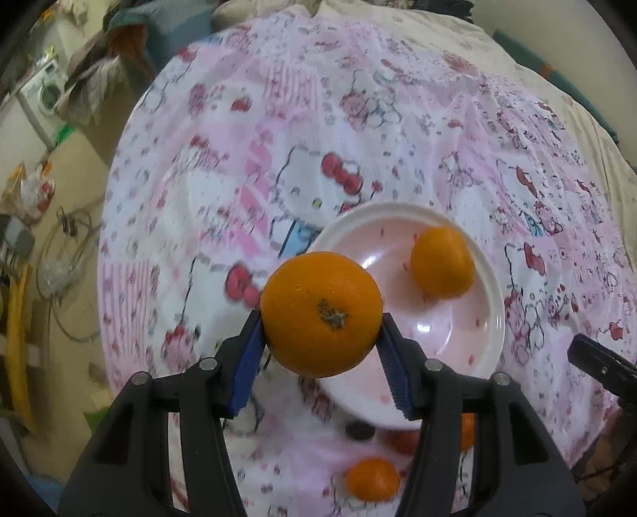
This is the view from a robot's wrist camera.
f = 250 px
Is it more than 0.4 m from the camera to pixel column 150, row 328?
no

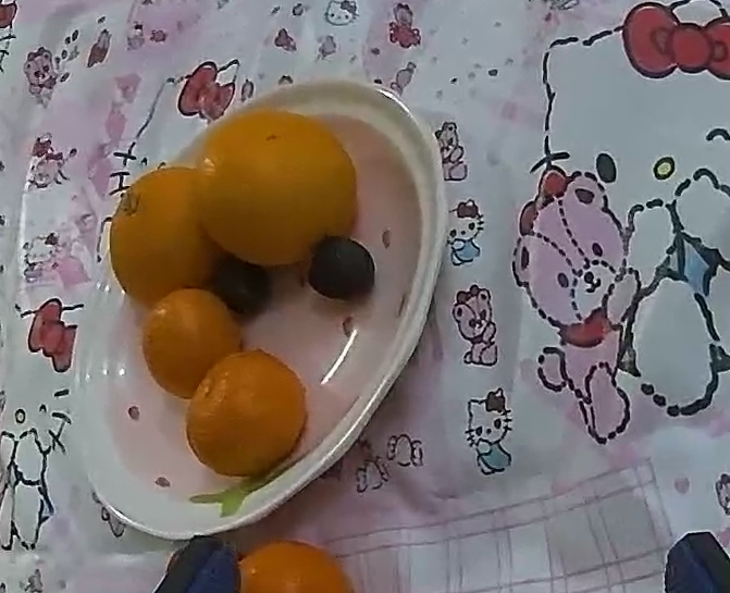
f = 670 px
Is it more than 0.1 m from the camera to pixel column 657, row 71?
yes

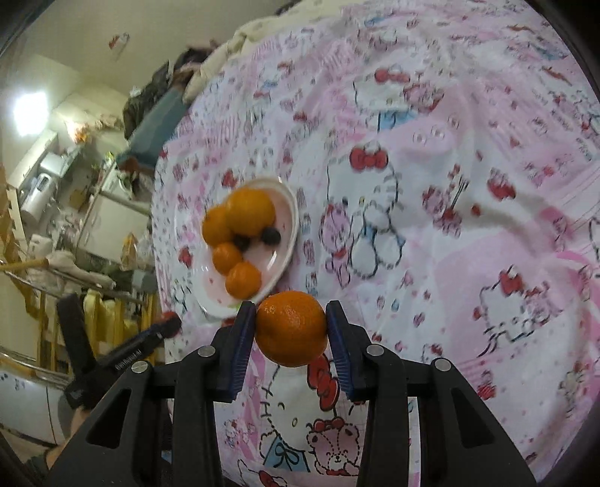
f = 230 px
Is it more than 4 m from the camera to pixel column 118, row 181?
no

